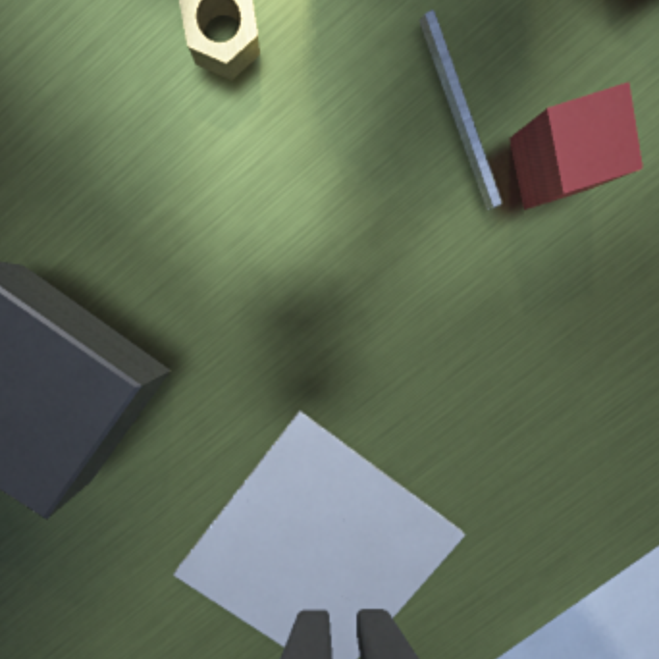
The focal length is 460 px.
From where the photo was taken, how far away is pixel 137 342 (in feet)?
0.648

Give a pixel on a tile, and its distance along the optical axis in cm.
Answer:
(316, 540), 20.1 cm

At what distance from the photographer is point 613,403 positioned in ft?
0.699

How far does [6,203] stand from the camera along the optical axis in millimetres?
192

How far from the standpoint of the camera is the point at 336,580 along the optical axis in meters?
0.203

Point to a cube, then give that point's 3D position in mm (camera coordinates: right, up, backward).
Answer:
[577,147], at (87, 61, -177)

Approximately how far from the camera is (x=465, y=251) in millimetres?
206

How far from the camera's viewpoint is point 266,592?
0.201 metres

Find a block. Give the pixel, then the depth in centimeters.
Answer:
(16, 382), 15.5 centimeters

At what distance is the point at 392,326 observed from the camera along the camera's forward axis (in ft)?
0.672

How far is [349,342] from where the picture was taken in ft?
0.668

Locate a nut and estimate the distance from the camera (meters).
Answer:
(210, 6), 0.188 meters
